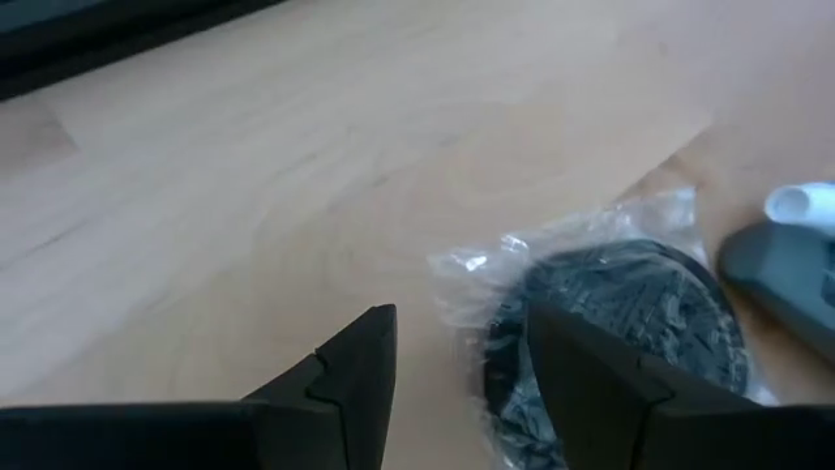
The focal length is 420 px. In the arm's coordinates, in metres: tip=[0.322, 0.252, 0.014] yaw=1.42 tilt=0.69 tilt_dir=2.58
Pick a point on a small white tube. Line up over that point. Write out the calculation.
Small white tube: at (799, 204)
Where the gripper would land: (439, 318)
Error right in the image ~ 0.130 m
Error up in the image ~ 0.041 m
Image right, in the arm's axes = (cos(yaw), sin(yaw)) = (cos(1.42), sin(1.42)) = (0.150, 0.989)
Image up, in the arm's axes = (-sin(yaw), cos(yaw)) = (-0.989, 0.150)
Move = error right * image right + error up * image up = 0.130 * (0.150, 0.989) + 0.041 * (-0.989, 0.150) = (-0.021, 0.135) m
New position = tip + move = (0.322, 0.252) + (-0.021, 0.135) = (0.301, 0.387) m
Distance to move = sqrt((-0.021)**2 + 0.135**2) = 0.137 m
Lined up before moving (within 0.02 m)? 0.137 >= 0.02, so no
